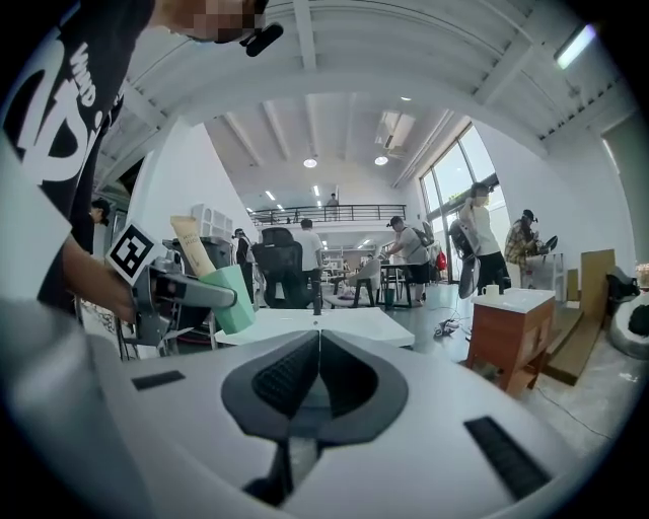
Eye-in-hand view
The surface at (373,178) sits 6.4 meters from the camera.
The estimated depth of the surface at (241,125) from the camera is 4.1 meters.
Comparing how far the surface at (203,184) and the surface at (318,193) are from the camera, the farther is the surface at (318,193).
How much farther the surface at (327,128) is than the surface at (211,233) from the camera: 2.1 meters.
The camera is separated from the surface at (232,170) by 6.2 meters.
